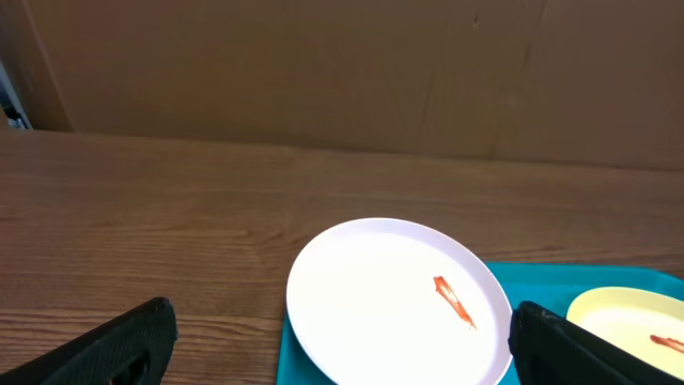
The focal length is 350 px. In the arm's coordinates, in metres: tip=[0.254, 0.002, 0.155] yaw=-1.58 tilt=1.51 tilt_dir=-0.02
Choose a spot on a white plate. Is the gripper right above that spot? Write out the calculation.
White plate: pixel (383, 333)
Going straight down, the gripper lands: below the picture
Gap right in the picture ≈ 0.048 m
Gap up in the picture ≈ 0.121 m
Picture right, in the arm's axes = (cos(yaw), sin(yaw)) = (cos(-1.58), sin(-1.58)) = (-0.009, -1.000)
Picture up, in the arm's axes = (-sin(yaw), cos(yaw)) = (1.000, -0.009)
Move = gap right × picture right + gap up × picture up = 0.048 × (-0.009, -1.000) + 0.121 × (1.000, -0.009) = (0.121, -0.049) m
Goal = tip + move = (0.254, 0.002) + (0.121, -0.049) = (0.375, -0.047) m
Distance to move = √(0.121² + (-0.049)²) = 0.131 m
Lined up (within 0.02 m)? 0.131 ≥ 0.02, so no
